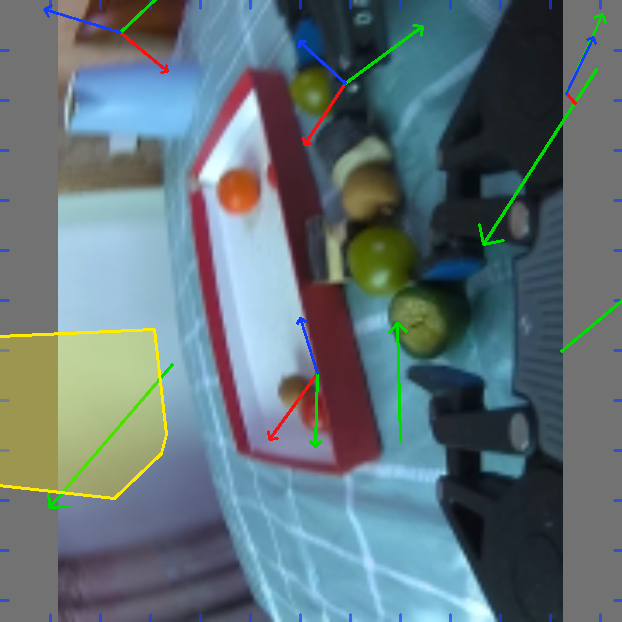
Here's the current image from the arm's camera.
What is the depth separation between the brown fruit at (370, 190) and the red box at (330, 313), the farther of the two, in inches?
2.0 in
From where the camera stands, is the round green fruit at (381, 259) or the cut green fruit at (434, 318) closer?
the cut green fruit
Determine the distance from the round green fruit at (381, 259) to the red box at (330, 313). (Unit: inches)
2.5 in
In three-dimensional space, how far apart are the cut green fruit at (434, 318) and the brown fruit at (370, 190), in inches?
2.8 in
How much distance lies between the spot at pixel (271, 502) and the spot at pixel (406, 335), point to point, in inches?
12.8 in
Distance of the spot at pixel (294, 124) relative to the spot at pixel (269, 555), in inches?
20.3 in
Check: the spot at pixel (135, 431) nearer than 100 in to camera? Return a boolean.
true
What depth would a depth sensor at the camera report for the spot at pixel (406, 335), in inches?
5.6 in
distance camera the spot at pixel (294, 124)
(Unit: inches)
9.8 in
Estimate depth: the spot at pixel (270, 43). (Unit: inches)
11.2 in
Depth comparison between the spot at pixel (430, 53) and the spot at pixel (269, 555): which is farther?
the spot at pixel (269, 555)
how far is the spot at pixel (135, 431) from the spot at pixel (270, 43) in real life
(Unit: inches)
46.6 in
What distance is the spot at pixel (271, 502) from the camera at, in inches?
14.8 in
